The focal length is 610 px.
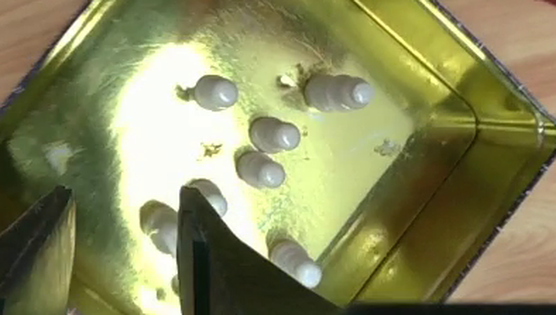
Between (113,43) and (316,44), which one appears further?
(316,44)

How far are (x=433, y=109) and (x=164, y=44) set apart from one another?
127 millimetres

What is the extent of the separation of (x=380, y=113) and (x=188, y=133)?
0.088 m

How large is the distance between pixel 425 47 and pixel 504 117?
1.73 inches

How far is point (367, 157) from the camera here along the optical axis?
11.32 inches

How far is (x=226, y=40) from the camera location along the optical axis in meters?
0.262

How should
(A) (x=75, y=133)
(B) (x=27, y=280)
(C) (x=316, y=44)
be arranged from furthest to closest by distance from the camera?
1. (C) (x=316, y=44)
2. (A) (x=75, y=133)
3. (B) (x=27, y=280)

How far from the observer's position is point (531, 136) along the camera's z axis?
0.267 m

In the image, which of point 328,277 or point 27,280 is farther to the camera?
point 328,277

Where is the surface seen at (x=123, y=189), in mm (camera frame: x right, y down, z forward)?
(-66, 14, 254)

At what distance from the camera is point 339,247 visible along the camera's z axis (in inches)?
11.30

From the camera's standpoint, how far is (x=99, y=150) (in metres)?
0.250

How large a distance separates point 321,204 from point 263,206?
27 millimetres

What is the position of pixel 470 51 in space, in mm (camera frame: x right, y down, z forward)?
(71, -41, 249)

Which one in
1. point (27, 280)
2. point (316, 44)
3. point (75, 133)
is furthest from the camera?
point (316, 44)

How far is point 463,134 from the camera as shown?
30.0cm

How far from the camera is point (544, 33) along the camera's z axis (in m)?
0.314

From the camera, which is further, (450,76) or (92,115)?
(450,76)

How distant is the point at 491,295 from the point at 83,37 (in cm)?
22.3

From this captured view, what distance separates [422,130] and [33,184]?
6.92 inches

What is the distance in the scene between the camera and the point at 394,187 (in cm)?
29.3

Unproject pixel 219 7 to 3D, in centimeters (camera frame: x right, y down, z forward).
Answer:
(-2.6, -6.5, 26.0)

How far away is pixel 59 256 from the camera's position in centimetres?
11.5
